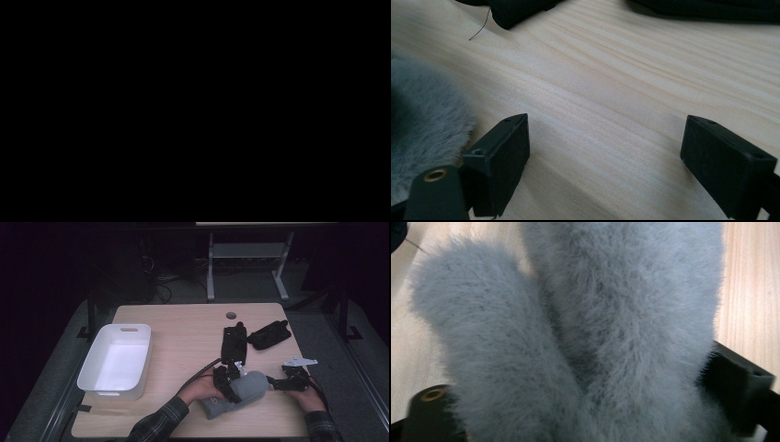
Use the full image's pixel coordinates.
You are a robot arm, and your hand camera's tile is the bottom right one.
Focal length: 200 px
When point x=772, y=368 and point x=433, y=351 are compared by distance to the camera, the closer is point x=433, y=351.
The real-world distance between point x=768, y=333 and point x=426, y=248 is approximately 22.2 cm.
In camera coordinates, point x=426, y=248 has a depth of 10.5 cm.
